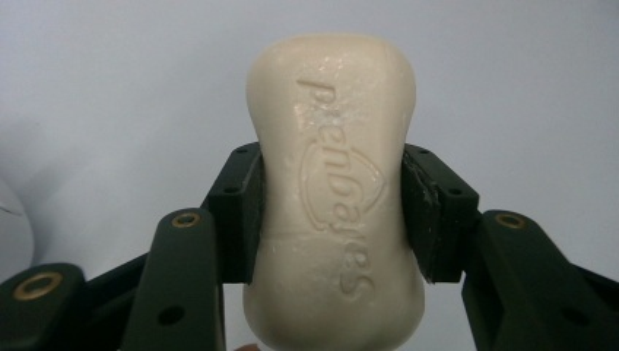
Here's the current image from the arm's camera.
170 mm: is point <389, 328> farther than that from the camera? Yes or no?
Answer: no
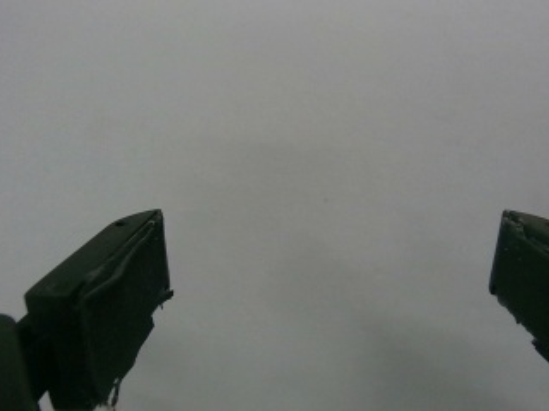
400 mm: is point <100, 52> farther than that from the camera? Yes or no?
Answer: no
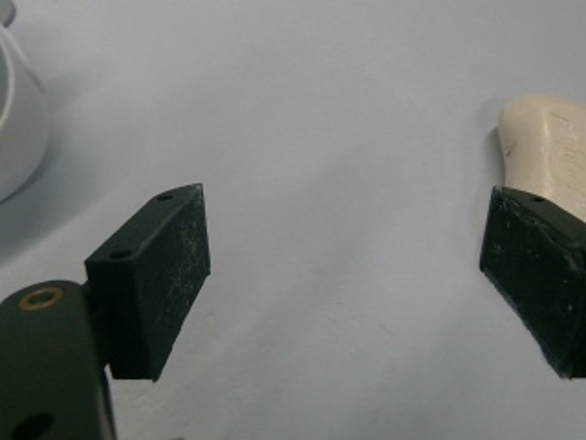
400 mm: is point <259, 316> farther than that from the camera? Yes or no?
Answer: no
